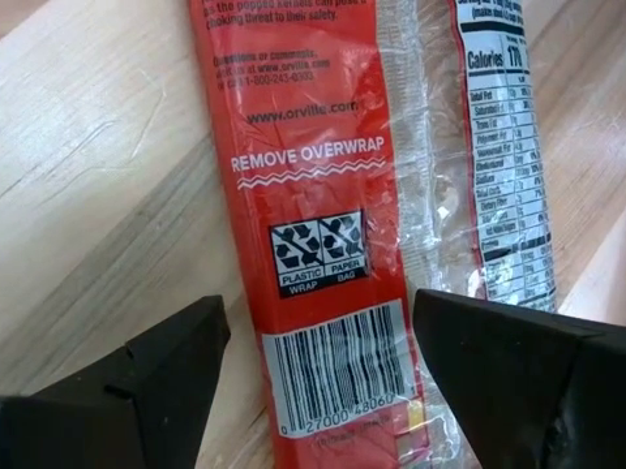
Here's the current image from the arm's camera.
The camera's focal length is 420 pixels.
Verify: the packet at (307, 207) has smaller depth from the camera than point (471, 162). yes
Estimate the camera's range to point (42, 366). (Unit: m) 0.088 meters
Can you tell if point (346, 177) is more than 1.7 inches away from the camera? yes
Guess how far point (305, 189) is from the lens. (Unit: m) 0.099 meters
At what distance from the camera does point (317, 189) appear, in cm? 10.0 centimeters
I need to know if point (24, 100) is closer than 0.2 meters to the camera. yes
